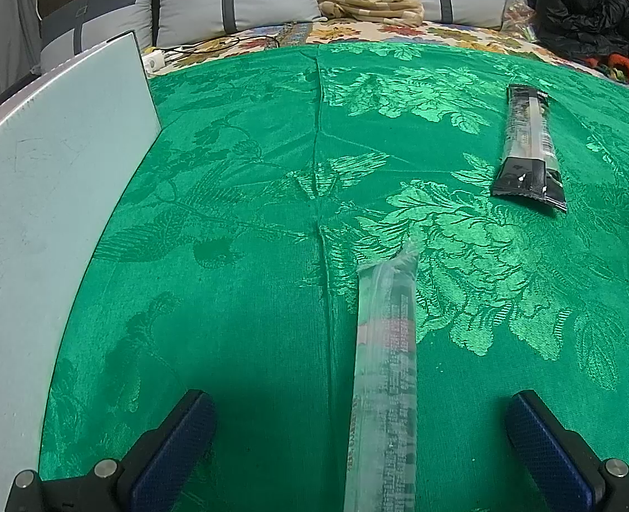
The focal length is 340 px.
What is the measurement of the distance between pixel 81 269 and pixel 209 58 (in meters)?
0.755

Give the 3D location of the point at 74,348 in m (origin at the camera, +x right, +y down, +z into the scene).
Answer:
(-0.119, 0.040, 0.133)

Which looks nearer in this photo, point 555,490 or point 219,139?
point 555,490

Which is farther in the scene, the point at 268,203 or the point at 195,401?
the point at 268,203

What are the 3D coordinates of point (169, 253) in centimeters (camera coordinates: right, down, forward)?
(-7.5, -0.3, 16.5)

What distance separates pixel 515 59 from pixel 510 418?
506mm

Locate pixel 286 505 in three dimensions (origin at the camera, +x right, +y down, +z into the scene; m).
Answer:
(-0.011, 0.076, 0.086)

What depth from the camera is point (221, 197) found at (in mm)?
191

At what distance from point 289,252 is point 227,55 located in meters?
0.751

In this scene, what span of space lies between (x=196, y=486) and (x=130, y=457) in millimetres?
37

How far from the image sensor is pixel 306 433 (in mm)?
101

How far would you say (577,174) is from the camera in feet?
0.605

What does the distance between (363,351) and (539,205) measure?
13.7 cm

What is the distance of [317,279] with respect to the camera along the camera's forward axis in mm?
143

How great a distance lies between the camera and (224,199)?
0.619 feet

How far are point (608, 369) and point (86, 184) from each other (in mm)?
283

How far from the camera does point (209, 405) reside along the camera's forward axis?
104 mm

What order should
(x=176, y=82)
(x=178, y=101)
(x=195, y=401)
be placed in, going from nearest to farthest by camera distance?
(x=195, y=401) → (x=178, y=101) → (x=176, y=82)

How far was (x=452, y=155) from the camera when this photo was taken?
0.200 metres

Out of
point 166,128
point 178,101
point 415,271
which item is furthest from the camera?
point 178,101

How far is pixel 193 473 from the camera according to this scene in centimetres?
9.4

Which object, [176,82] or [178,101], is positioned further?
[176,82]

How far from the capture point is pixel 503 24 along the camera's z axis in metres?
0.883
